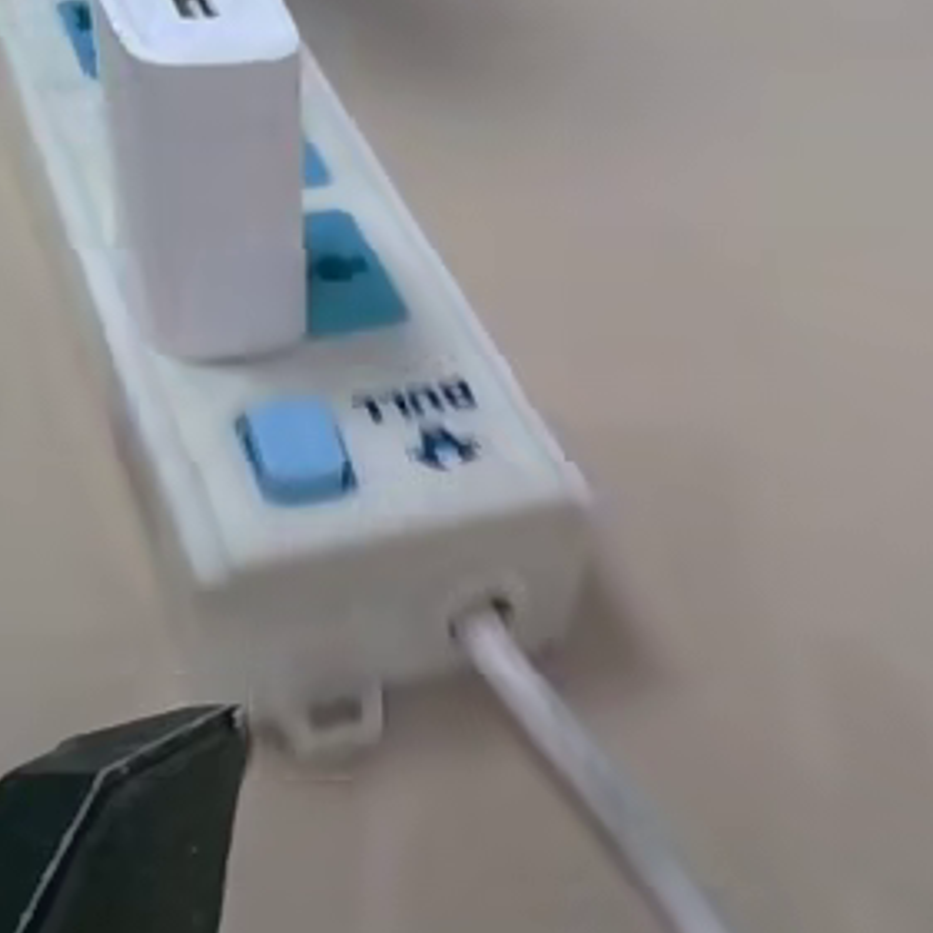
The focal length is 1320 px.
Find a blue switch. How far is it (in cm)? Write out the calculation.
Location: (287, 436)
Endpoints: (254, 466), (341, 435)
Span in the image = √((341 − 254)² + (466 − 435)²) = 92 px
Physical span ≈ 1.3 cm
Depth = focal length × physical span ÷ span in the image = 1320 × 1.3 ÷ 92 = 18.7 cm
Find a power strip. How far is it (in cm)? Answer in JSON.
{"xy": [360, 486], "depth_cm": 17.7}
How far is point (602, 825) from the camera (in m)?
0.20
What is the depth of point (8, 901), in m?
0.07
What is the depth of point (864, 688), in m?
0.21
